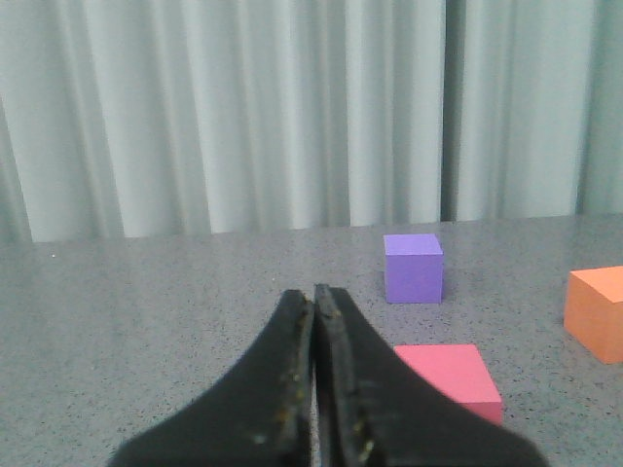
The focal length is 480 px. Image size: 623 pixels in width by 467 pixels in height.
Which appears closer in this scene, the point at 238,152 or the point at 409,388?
the point at 409,388

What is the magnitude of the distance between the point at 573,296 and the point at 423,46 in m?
0.405

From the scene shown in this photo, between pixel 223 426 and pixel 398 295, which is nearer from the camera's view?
pixel 223 426

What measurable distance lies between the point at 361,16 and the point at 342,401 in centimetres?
66.7

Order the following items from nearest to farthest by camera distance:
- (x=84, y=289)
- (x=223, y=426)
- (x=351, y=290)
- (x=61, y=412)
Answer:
(x=223, y=426)
(x=61, y=412)
(x=351, y=290)
(x=84, y=289)

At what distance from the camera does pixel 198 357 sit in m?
0.462

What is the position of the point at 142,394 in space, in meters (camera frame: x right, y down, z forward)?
(-0.147, 0.158, 0.417)

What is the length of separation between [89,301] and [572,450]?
52.4 centimetres

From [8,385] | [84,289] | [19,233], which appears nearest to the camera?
[8,385]

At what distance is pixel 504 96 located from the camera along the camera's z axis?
2.397 ft

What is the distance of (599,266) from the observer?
0.583m

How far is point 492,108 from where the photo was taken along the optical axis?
0.726m

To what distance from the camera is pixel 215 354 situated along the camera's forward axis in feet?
1.527

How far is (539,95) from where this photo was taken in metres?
0.722

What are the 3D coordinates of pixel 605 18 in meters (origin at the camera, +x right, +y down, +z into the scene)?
(0.427, -0.281, 0.698)

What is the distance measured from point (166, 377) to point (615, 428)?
14.31 inches

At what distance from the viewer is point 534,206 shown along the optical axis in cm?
77.9

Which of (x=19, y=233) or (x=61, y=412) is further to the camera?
(x=19, y=233)

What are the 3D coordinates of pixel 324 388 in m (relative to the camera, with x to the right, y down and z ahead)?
(0.003, 0.037, 0.100)

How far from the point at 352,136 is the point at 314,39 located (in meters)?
0.152

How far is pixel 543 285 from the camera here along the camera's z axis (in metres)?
0.548

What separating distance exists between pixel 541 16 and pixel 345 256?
0.443m

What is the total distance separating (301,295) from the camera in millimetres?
114
